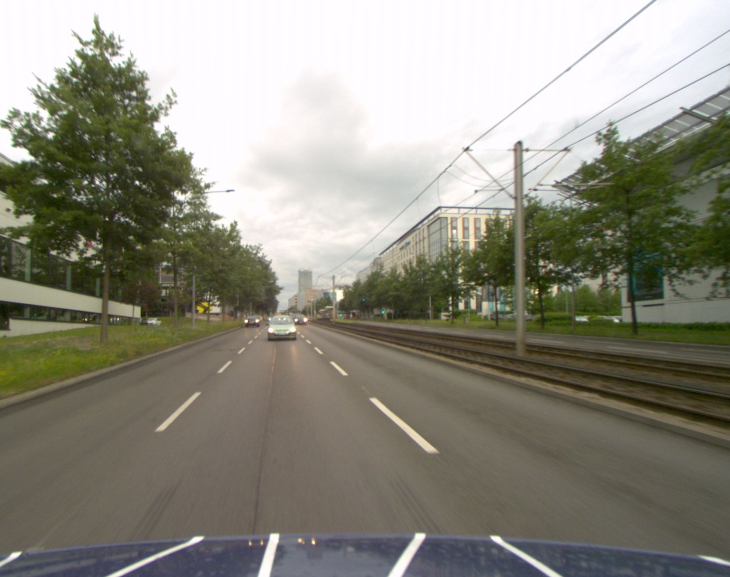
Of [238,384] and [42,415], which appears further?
[238,384]

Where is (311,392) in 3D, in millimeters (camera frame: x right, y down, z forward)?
(-1193, 2201, 8904)

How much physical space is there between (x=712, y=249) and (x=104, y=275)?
25.6 m

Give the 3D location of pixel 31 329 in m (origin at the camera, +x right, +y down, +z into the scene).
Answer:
(-22.85, 2.73, 25.26)

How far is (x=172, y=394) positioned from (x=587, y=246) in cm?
2776

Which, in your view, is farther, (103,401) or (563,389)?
(563,389)

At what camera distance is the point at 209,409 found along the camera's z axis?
23.8 feet

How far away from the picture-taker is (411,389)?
369 inches

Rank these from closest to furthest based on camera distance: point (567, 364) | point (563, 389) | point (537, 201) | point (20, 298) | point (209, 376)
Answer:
point (563, 389) < point (209, 376) < point (567, 364) < point (20, 298) < point (537, 201)

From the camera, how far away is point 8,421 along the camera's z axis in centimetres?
606

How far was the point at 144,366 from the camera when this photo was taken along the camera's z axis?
13.3 metres

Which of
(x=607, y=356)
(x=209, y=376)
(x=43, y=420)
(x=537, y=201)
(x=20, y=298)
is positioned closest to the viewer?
(x=43, y=420)

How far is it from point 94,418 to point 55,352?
7.35m

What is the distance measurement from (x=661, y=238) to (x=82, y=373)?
29459 millimetres

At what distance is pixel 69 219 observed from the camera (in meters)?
12.6

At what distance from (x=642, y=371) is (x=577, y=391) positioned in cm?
345

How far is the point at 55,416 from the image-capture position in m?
6.42

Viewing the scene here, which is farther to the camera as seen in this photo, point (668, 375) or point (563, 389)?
point (668, 375)

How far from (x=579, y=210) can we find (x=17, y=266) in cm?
4865

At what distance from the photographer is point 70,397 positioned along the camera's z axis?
808 cm

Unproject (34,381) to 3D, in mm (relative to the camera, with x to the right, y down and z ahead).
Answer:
(-7523, 2081, 8345)

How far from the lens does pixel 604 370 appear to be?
1322 cm

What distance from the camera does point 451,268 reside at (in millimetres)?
63722
